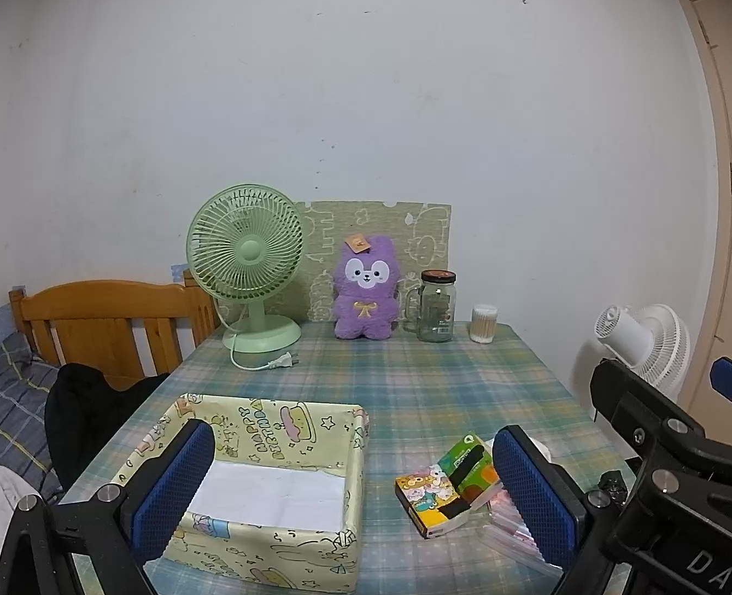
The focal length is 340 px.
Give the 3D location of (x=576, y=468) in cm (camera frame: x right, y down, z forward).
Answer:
(26.4, 20.2, 31.6)

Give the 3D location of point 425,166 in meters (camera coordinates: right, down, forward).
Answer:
(0.132, -0.292, 0.703)

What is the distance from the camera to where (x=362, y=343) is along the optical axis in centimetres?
67.5

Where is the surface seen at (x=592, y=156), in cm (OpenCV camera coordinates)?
(59.1, -38.1, 67.9)

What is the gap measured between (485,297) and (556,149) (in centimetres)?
42.7

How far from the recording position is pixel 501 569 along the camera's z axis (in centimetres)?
20.7

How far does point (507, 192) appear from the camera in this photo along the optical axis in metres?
0.716

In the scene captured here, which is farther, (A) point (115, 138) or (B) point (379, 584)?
(A) point (115, 138)

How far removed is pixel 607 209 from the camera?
716 mm

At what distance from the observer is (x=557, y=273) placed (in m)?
0.768

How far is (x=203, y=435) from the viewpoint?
0.097 m

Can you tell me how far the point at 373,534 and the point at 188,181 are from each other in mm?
798

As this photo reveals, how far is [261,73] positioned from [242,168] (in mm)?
241

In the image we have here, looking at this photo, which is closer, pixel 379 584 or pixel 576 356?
pixel 379 584

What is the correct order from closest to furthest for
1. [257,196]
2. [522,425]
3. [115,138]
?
[522,425], [257,196], [115,138]

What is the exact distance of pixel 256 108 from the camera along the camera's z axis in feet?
2.152

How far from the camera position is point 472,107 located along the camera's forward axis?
65.9 cm

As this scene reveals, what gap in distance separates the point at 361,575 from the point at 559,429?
337 mm

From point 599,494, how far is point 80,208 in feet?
3.741

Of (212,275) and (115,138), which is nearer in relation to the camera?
(212,275)

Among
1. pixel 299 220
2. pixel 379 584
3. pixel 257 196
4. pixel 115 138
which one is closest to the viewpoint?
pixel 379 584

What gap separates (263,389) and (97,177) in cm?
78.3

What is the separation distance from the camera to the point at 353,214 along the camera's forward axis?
2.413 feet
